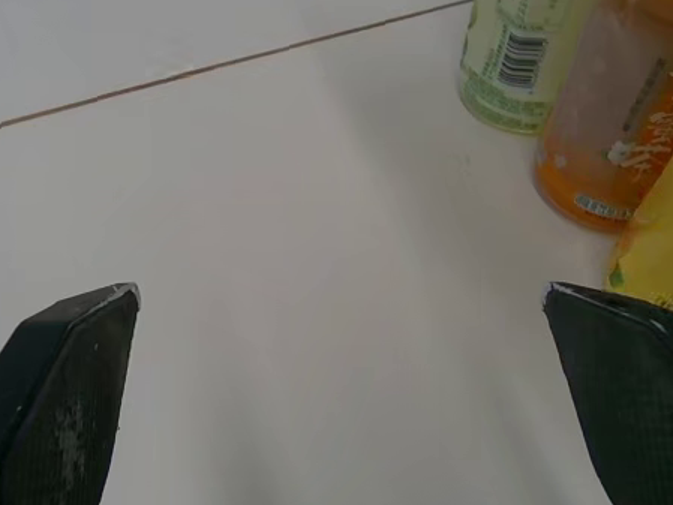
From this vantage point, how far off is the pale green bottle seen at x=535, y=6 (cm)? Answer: About 23.0cm.
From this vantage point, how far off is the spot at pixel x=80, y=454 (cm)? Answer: About 7.1cm.
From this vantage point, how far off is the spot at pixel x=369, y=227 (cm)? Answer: About 23.8cm.
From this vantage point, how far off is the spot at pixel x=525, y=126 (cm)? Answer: About 27.4cm.
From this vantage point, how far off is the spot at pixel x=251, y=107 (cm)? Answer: About 28.1cm.
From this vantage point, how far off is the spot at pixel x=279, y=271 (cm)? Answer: About 22.5cm.
